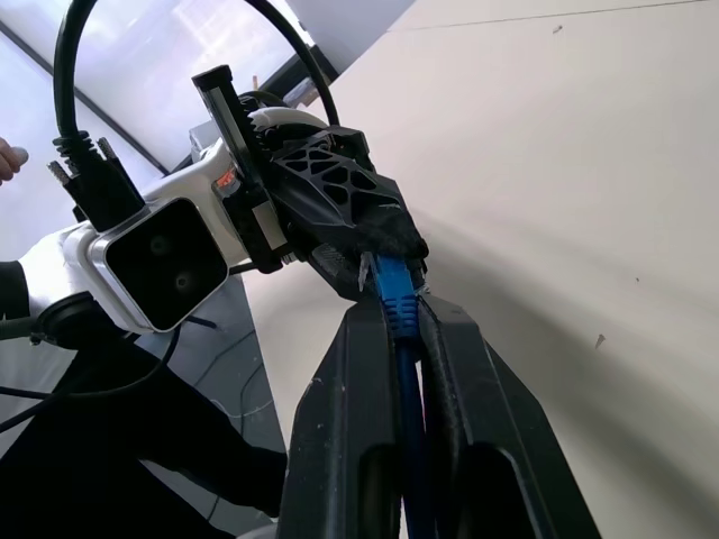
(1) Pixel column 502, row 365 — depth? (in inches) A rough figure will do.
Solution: Depth: 3 in.
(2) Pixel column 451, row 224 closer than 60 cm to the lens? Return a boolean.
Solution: True
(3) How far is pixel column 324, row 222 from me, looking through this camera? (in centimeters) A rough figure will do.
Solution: It's 13 cm away.
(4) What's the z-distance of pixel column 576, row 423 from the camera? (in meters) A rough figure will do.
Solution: 0.17 m, roughly.
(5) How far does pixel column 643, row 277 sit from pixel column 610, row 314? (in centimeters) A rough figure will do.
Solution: It's about 2 cm.
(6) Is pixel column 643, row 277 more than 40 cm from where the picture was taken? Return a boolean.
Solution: False
